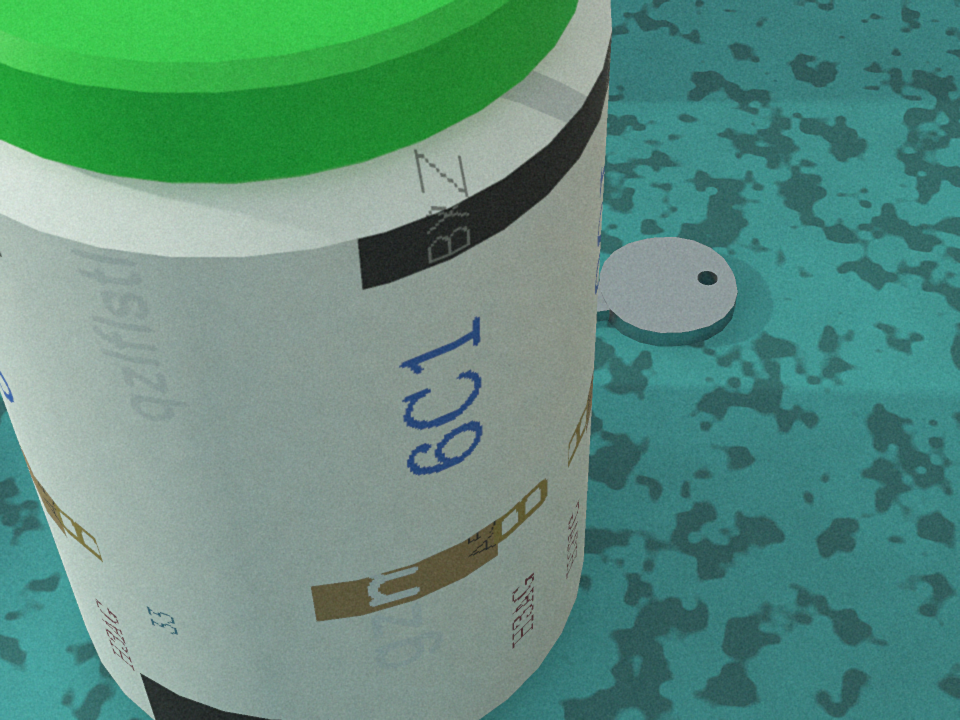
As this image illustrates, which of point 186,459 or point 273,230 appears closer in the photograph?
point 273,230

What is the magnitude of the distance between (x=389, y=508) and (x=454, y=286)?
0.035 meters

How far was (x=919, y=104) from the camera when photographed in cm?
34.9

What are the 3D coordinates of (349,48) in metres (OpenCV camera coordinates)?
(-0.012, -0.029, 0.149)

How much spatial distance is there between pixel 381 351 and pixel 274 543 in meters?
0.035

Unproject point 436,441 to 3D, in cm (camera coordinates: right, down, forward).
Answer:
(-0.5, 1.0, 18.8)

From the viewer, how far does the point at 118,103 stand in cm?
14.9

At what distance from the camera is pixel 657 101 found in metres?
0.352

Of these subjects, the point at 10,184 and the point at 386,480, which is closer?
the point at 10,184

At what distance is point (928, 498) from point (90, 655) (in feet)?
0.476

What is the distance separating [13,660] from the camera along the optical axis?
25.6 cm

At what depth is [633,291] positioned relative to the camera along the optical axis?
306 mm

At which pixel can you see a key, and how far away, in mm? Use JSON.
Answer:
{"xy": [666, 291], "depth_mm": 306}

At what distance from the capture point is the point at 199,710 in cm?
22.9

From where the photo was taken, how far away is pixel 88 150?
15.4 centimetres

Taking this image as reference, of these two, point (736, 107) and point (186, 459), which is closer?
point (186, 459)

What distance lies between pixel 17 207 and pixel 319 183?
1.25 inches

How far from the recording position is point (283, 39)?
149 millimetres
